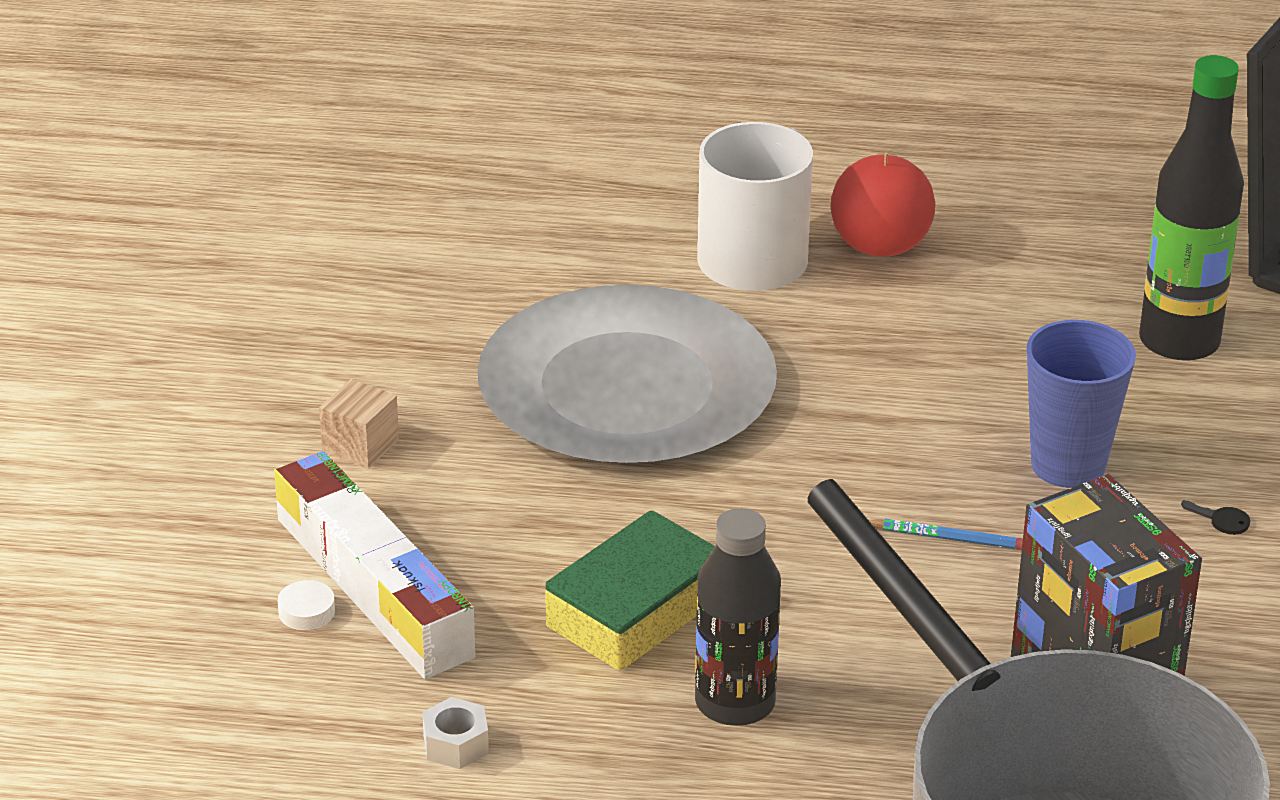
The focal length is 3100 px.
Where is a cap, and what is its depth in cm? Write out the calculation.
Location: (306, 605)
Endpoints: (278, 605), (334, 605)
Size in the image = 334 - 278 = 56 px
Physical size ~ 3.7 cm
Depth = focal length * physical size / size in the image = 3100 * 3.7 / 56 = 204.8 cm
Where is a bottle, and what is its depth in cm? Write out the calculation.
Location: (737, 623)
Endpoints: (697, 615), (779, 618)
Size in the image = sqrt((779 - 697)**2 + (618 - 615)**2) = 82 px
Physical size ~ 5.1 cm
Depth = focal length * physical size / size in the image = 3100 * 5.1 / 82 = 192.8 cm
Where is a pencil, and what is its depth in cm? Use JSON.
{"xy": [948, 533], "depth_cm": 209.3}
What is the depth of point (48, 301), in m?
2.314
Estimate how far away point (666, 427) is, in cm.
218.9
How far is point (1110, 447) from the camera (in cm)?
213.7
